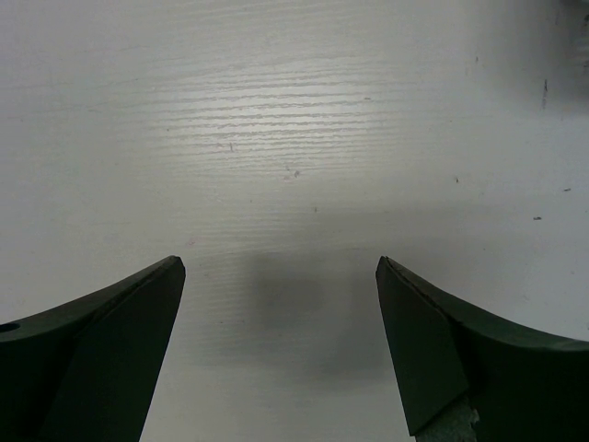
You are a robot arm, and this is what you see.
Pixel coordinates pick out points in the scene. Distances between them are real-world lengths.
distance from pixel x=56, y=21 to pixel x=86, y=262 is roughly five inches
distance from pixel x=43, y=245 to the table @ x=294, y=110 is roughly seven inches
distance from pixel x=425, y=118 to pixel x=35, y=191 is roughly nine inches
